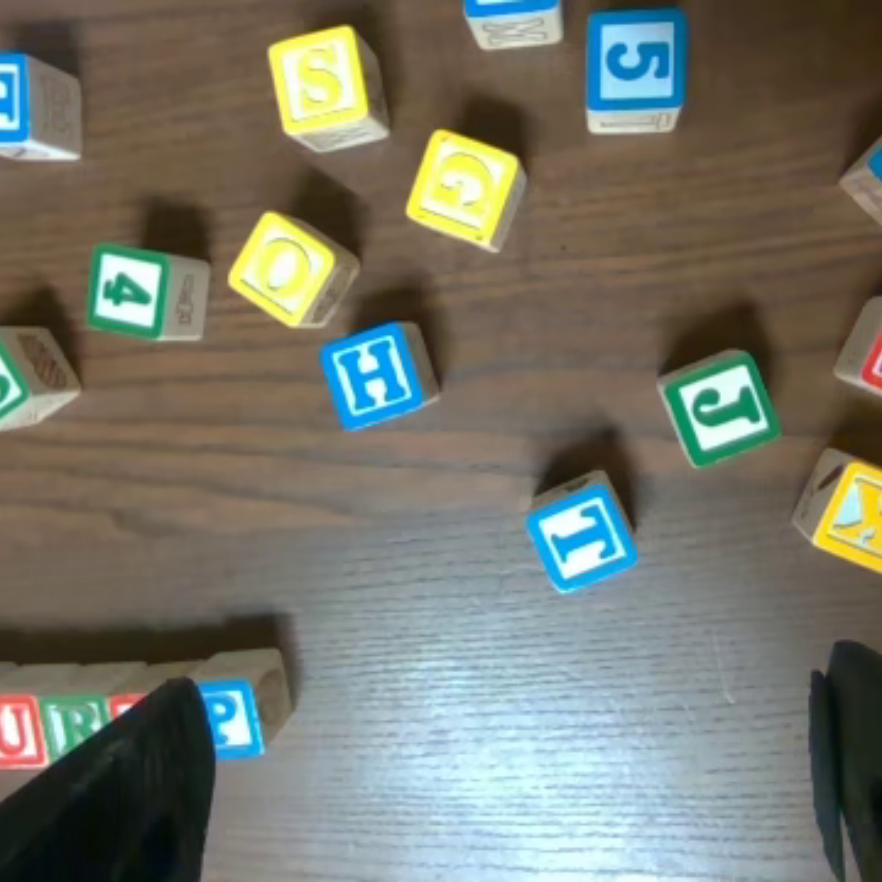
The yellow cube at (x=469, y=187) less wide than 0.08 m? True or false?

True.

